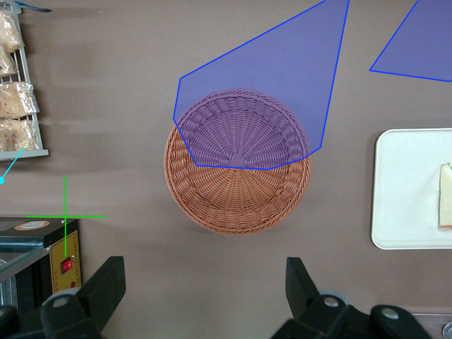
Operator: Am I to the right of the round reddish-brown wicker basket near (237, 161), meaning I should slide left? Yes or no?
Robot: no
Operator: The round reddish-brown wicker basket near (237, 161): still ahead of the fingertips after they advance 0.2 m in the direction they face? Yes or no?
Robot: yes
